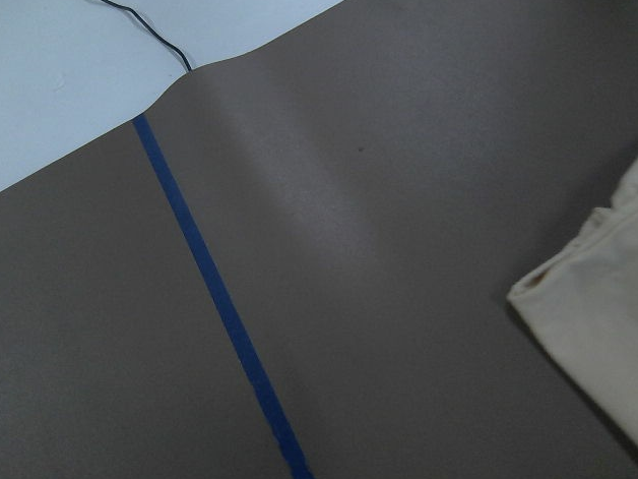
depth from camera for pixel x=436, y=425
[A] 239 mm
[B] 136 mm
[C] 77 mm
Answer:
A
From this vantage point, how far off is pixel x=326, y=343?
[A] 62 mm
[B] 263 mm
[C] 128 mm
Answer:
B
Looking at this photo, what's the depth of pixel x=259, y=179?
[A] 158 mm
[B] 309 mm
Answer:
B
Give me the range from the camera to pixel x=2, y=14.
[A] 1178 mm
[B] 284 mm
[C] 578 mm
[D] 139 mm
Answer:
C
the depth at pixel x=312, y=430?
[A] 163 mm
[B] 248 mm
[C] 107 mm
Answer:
B
